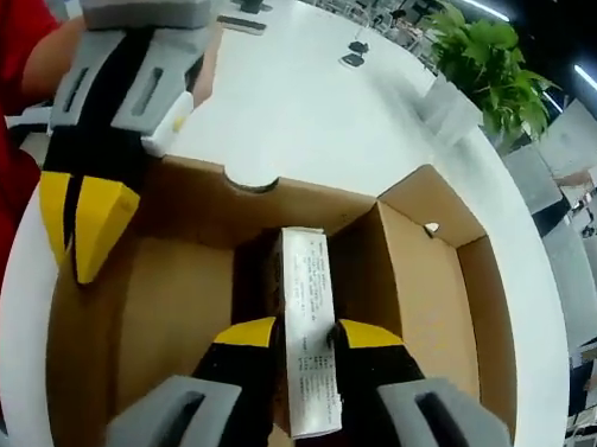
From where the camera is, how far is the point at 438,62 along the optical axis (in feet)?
1.38

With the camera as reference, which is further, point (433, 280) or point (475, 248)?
point (475, 248)

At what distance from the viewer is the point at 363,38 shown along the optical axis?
0.86 m

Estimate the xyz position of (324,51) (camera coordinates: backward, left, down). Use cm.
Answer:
(-52.5, -6.7, -43.9)

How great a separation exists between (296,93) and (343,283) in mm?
316

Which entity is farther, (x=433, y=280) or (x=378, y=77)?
(x=378, y=77)

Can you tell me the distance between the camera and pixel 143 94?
8.2cm

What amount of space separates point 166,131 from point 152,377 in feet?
0.50

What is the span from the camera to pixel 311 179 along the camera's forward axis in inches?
10.50

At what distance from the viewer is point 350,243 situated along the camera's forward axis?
155 mm

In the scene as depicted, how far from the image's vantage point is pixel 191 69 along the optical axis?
0.09 m

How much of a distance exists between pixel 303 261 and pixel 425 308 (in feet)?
0.26

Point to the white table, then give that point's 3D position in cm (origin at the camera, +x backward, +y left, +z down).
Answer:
(303,113), at (-32.9, -0.7, -15.6)

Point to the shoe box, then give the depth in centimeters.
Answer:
(421, 276), 14.1 centimeters

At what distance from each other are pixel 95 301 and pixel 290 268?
145mm

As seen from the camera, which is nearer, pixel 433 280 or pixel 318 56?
pixel 433 280

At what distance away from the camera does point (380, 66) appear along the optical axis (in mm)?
644

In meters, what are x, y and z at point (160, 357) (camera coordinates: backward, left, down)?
(-0.132, 0.092, 0.092)

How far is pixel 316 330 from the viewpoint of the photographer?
11.7cm
